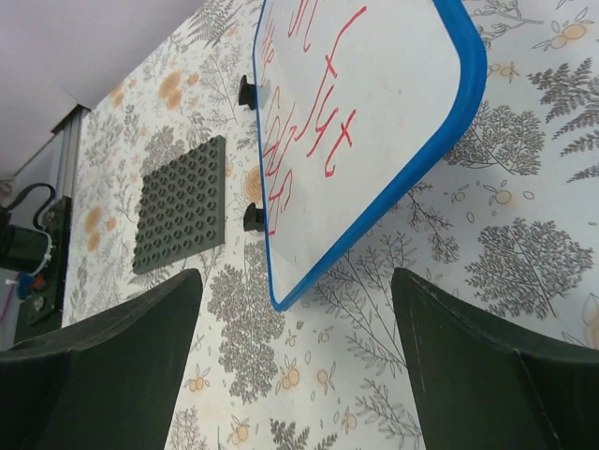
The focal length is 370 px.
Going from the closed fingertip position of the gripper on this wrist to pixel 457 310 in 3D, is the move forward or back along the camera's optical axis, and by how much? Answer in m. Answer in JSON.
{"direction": "back", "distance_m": 0.050}

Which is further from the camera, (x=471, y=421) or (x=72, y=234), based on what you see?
(x=72, y=234)

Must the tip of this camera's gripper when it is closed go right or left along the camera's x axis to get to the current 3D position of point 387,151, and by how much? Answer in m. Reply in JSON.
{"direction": "right", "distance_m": 0.034}

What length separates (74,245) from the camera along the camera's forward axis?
1.711ft

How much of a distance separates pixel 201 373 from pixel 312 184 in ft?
0.674

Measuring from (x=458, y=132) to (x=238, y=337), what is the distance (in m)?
0.252

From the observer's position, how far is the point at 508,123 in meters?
0.242

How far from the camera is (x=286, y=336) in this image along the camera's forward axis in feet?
0.922

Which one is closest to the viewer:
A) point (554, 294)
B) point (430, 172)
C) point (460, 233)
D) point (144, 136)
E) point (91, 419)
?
point (91, 419)

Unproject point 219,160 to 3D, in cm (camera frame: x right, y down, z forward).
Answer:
(-8.5, -7.2, 38.7)

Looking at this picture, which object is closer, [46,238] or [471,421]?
[471,421]

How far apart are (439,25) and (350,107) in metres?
0.062

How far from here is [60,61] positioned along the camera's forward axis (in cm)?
61.4

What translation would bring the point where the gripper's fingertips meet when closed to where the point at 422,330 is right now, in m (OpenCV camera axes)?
(0.040, 0.012, -0.035)

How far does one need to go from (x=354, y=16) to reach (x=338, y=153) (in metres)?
0.063

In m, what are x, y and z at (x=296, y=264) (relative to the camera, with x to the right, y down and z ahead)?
(-0.002, 0.022, 0.223)

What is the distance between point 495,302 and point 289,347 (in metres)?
0.145

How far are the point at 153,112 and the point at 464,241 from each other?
0.463m

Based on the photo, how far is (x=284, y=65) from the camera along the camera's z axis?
0.277 m

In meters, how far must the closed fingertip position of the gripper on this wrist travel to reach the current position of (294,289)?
0.076

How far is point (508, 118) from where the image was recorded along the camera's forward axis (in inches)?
9.57

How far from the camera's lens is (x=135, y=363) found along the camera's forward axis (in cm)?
9.1

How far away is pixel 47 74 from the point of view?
0.626 m

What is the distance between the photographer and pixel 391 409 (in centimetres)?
22.3

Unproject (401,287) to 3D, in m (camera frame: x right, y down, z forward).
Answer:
(0.038, 0.022, 0.139)

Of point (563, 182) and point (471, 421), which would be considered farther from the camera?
point (563, 182)

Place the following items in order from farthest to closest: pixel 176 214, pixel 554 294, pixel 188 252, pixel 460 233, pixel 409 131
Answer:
pixel 176 214 > pixel 188 252 > pixel 460 233 > pixel 554 294 > pixel 409 131
